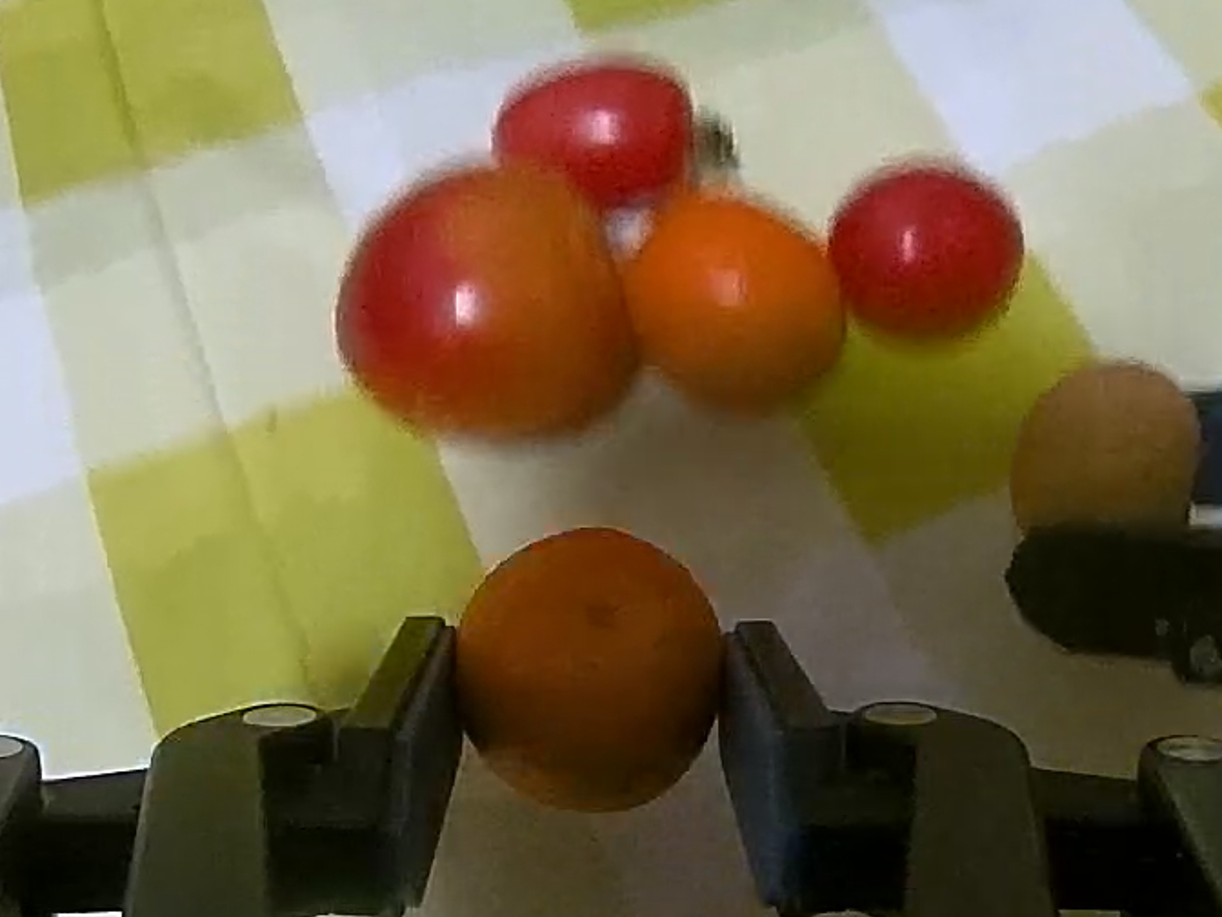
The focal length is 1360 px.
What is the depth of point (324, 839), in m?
0.104
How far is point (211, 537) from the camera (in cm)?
20.4
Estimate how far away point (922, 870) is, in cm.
8.1
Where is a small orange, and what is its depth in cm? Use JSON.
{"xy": [739, 306], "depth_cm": 20.3}
